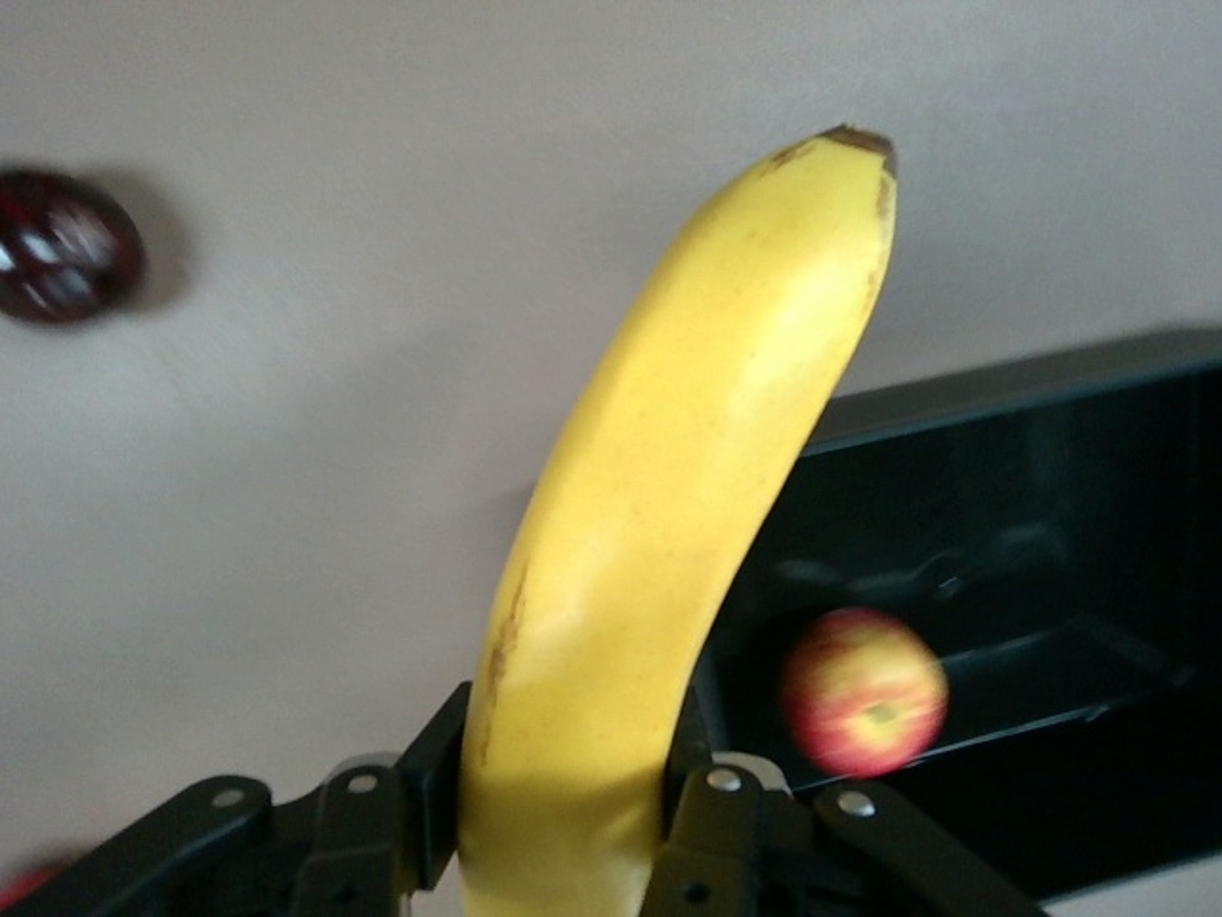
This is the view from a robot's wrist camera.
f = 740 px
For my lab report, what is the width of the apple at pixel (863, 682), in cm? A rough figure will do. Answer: 8
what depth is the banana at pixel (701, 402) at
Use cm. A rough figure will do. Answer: 11
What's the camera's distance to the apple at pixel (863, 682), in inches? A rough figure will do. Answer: 13
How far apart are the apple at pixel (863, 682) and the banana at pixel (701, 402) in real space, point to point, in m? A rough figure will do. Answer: 0.27
